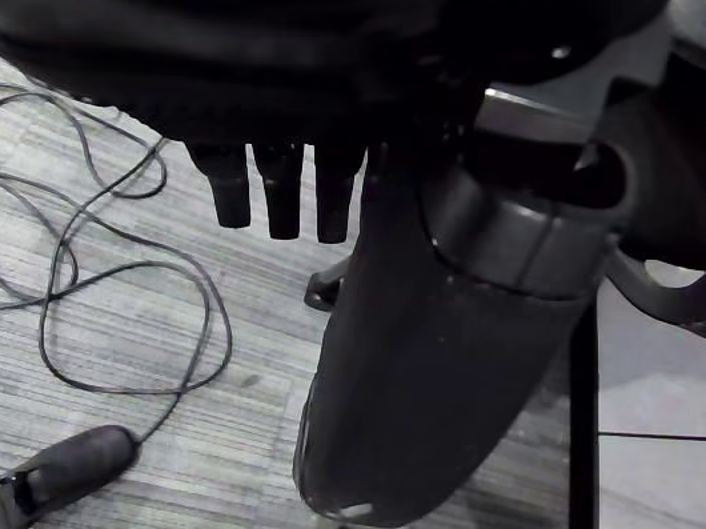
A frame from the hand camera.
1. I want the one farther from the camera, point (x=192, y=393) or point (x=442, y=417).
Point (x=192, y=393)
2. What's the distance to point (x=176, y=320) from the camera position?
~603 mm
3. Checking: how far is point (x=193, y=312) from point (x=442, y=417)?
~594 mm
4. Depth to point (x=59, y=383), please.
~527 mm
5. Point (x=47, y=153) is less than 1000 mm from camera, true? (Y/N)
Y
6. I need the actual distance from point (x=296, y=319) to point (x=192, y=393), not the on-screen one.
~192 mm
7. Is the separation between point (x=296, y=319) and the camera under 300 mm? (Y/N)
N
